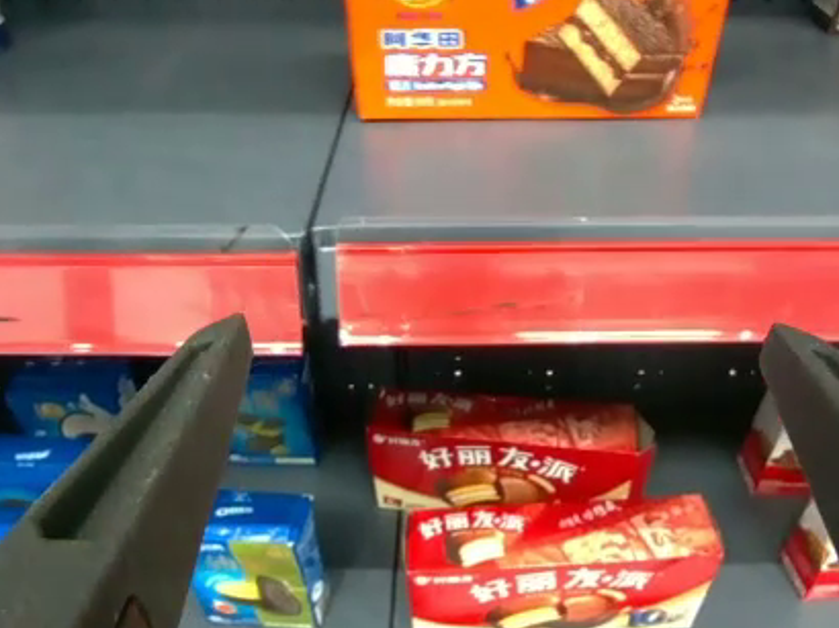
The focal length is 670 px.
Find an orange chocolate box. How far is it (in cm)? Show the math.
Location: (541, 571)
Edges: (409, 579), (721, 558)
Span in the image = √((721 - 409)² + (579 - 558)²) = 313 px
True span ≈ 21.1 cm
Distance = focal length · true span / span in the image = 670 · 21.1 / 313 = 45.2 cm
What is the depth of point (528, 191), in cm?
24.9
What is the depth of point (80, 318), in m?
0.24
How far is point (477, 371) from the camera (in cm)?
63.2
